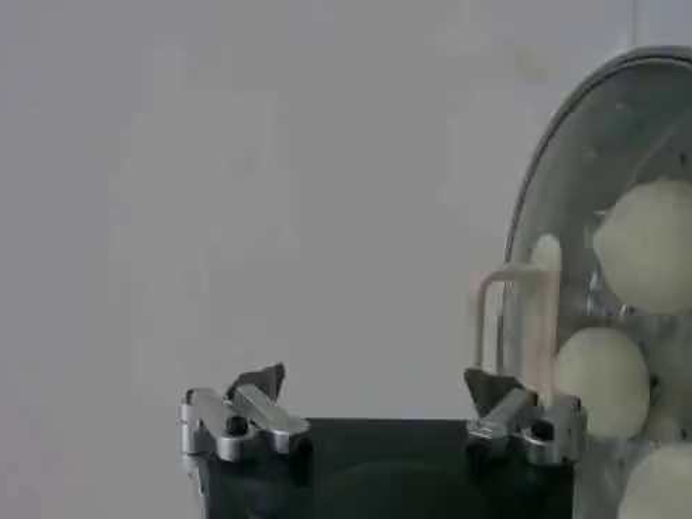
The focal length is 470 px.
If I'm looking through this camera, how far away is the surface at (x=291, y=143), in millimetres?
I'd estimate 572 mm.
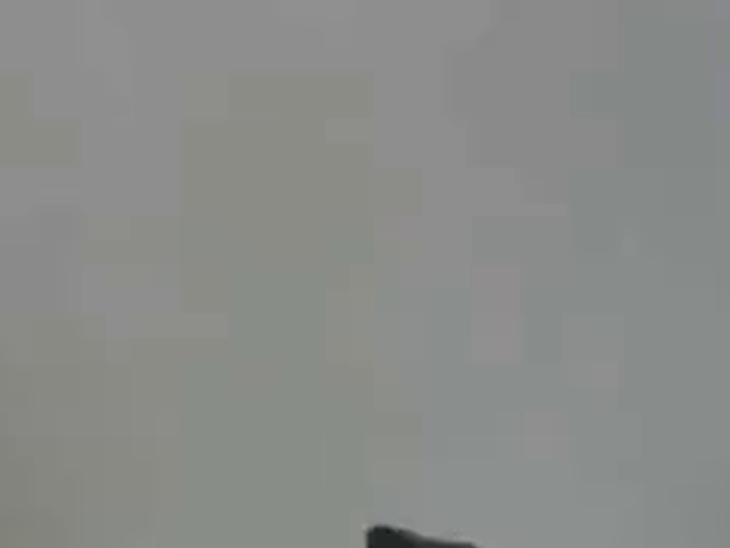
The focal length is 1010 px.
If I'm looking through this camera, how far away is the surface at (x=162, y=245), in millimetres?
I'd estimate 718 mm.
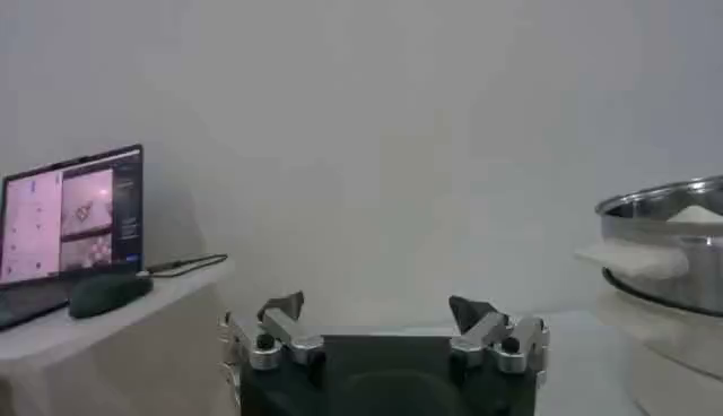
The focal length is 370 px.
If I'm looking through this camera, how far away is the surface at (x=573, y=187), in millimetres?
I'd estimate 656 mm.
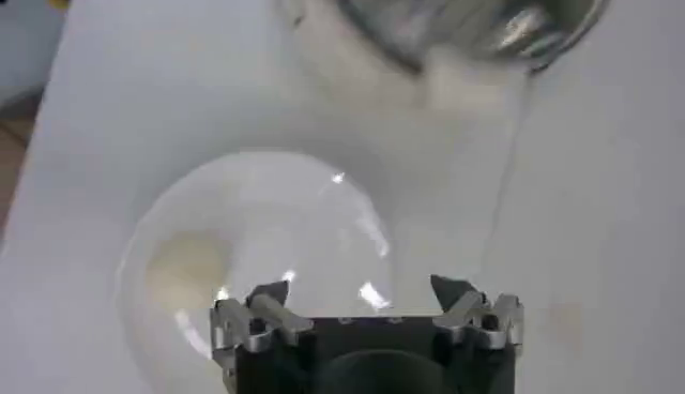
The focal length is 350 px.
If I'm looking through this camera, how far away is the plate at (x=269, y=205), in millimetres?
I'd estimate 407 mm.
